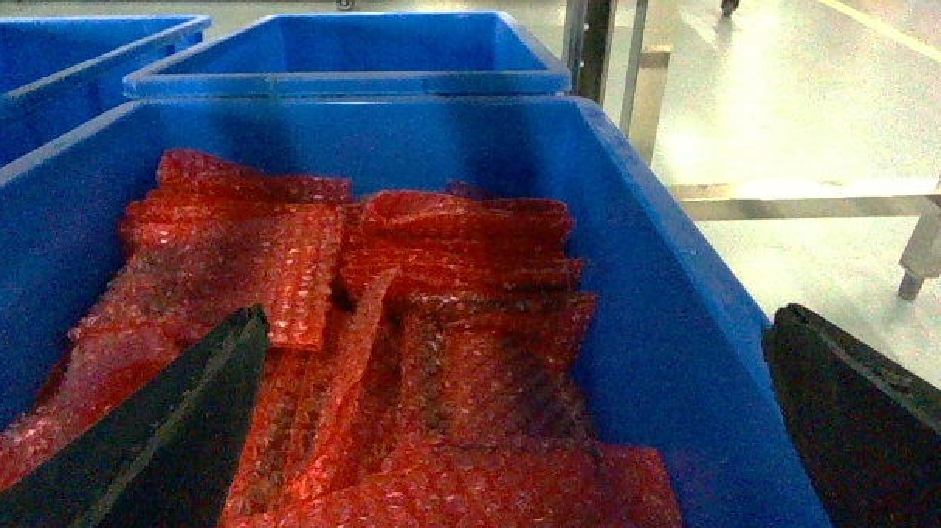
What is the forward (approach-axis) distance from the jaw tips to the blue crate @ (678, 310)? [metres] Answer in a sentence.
The remaining forward travel before the fingers are even with the blue crate @ (678, 310) is 0.112 metres.
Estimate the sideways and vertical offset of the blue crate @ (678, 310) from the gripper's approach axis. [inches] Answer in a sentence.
The sideways and vertical offset from the gripper's axis to the blue crate @ (678, 310) is 3.0 inches to the right and 3.8 inches down.
